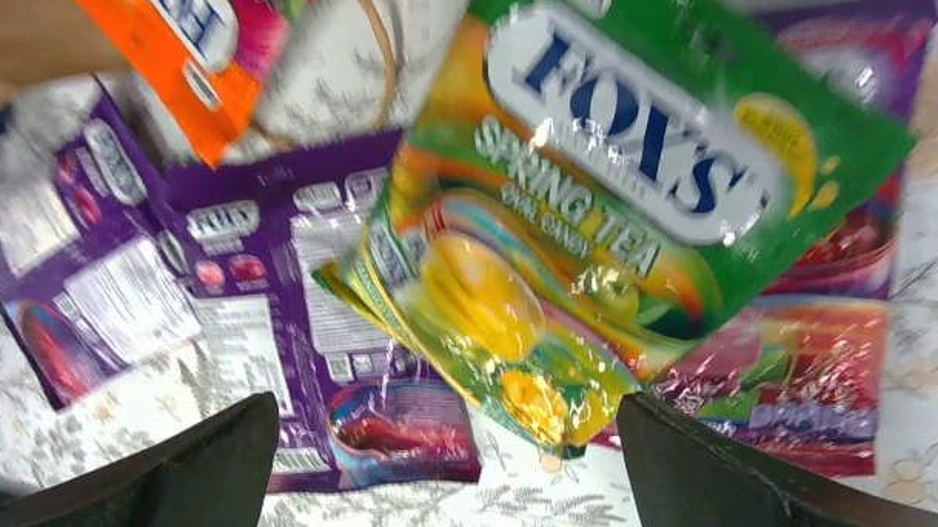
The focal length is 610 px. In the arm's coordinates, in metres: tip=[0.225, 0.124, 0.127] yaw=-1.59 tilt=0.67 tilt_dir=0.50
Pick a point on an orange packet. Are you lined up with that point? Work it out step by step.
Orange packet: pixel (201, 22)
Where the gripper would land if it went straight down: (525, 327)
Offset right in the picture ≈ -0.153 m
Offset up in the picture ≈ 0.113 m
Picture right, in the arm's axes = (cos(yaw), sin(yaw)) = (cos(-1.59), sin(-1.59)) = (-0.019, -1.000)
Picture up, in the arm's axes = (-sin(yaw), cos(yaw)) = (1.000, -0.019)
Move = offset right × picture right + offset up × picture up = -0.153 × (-0.019, -1.000) + 0.113 × (1.000, -0.019) = (0.116, 0.151) m
Goal = tip + move = (0.225, 0.124) + (0.116, 0.151) = (0.341, 0.275) m
Distance to move = √(0.116² + 0.151²) = 0.190 m
Lined up (within 0.02 m)? 0.190 ≥ 0.02, so no
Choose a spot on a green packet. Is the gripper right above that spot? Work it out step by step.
Green packet: pixel (618, 162)
Where the gripper would land if it went straight down: (525, 327)
Offset right in the picture ≈ 0.027 m
Offset up in the picture ≈ 0.057 m
Picture right, in the arm's axes = (cos(yaw), sin(yaw)) = (cos(-1.59), sin(-1.59)) = (-0.019, -1.000)
Picture up, in the arm's axes = (-sin(yaw), cos(yaw)) = (1.000, -0.019)
Move = offset right × picture right + offset up × picture up = 0.027 × (-0.019, -1.000) + 0.057 × (1.000, -0.019) = (0.056, -0.028) m
Goal = tip + move = (0.225, 0.124) + (0.056, -0.028) = (0.281, 0.096) m
Distance to move = √(0.056² + (-0.028)²) = 0.063 m
Lined up (within 0.02 m)? 0.063 ≥ 0.02, so no
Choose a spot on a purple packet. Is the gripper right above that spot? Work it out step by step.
Purple packet: pixel (371, 416)
Where the gripper would land if it went straight down: (525, 327)
Offset right in the picture ≈ -0.080 m
Offset up in the picture ≈ -0.060 m
Picture right, in the arm's axes = (cos(yaw), sin(yaw)) = (cos(-1.59), sin(-1.59)) = (-0.019, -1.000)
Picture up, in the arm's axes = (-sin(yaw), cos(yaw)) = (1.000, -0.019)
Move = offset right × picture right + offset up × picture up = -0.080 × (-0.019, -1.000) + (-0.060) × (1.000, -0.019) = (-0.058, 0.081) m
Goal = tip + move = (0.225, 0.124) + (-0.058, 0.081) = (0.167, 0.205) m
Distance to move = √((-0.058)² + 0.081²) = 0.100 m
Lined up (within 0.02 m)? 0.100 ≥ 0.02, so no
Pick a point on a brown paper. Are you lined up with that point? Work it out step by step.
Brown paper: pixel (22, 34)
Where the gripper would land if it went straight down: (525, 327)
Offset right in the picture ≈ -0.251 m
Offset up in the picture ≈ 0.114 m
Picture right, in the arm's axes = (cos(yaw), sin(yaw)) = (cos(-1.59), sin(-1.59)) = (-0.019, -1.000)
Picture up, in the arm's axes = (-sin(yaw), cos(yaw)) = (1.000, -0.019)
Move = offset right × picture right + offset up × picture up = -0.251 × (-0.019, -1.000) + 0.114 × (1.000, -0.019) = (0.119, 0.249) m
Goal = tip + move = (0.225, 0.124) + (0.119, 0.249) = (0.344, 0.373) m
Distance to move = √(0.119² + 0.249²) = 0.276 m
Lined up (within 0.02 m)? 0.276 ≥ 0.02, so no
